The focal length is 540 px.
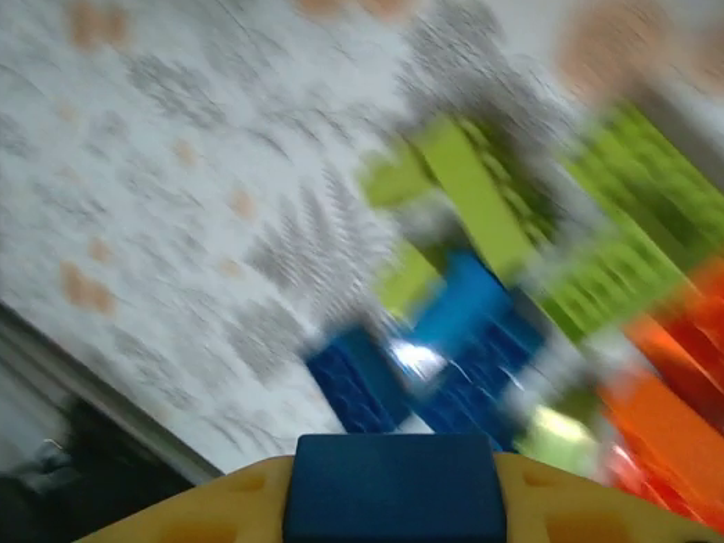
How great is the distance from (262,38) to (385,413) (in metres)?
0.21

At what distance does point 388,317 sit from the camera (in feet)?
0.92

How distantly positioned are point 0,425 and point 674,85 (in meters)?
0.69

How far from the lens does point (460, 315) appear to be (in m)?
0.22

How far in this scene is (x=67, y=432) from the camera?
487mm

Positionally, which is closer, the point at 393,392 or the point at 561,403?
the point at 561,403

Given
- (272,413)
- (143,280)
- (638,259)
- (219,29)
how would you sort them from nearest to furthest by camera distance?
1. (638,259)
2. (219,29)
3. (272,413)
4. (143,280)

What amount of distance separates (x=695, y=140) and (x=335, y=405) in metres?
0.20

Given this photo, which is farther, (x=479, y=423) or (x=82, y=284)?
(x=82, y=284)

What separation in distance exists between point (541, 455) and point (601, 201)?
0.10m

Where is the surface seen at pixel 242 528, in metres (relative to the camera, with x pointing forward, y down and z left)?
(0.068, 0.032, 0.015)

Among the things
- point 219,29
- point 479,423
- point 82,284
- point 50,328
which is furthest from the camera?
point 50,328

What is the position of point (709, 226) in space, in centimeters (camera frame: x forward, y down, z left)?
(17.3, -1.5, -11.5)

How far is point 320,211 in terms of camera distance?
293 millimetres

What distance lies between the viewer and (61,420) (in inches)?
19.74

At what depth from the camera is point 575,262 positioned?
0.20 metres

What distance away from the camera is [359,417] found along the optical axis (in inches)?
10.84

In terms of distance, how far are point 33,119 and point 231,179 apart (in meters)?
0.23

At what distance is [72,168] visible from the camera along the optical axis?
0.42 m

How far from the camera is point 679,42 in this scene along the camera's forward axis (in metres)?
0.19

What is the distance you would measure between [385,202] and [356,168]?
0.05 meters

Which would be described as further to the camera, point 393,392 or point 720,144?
point 393,392

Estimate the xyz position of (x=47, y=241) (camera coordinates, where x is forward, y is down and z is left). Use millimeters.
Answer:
(467, -25, 267)
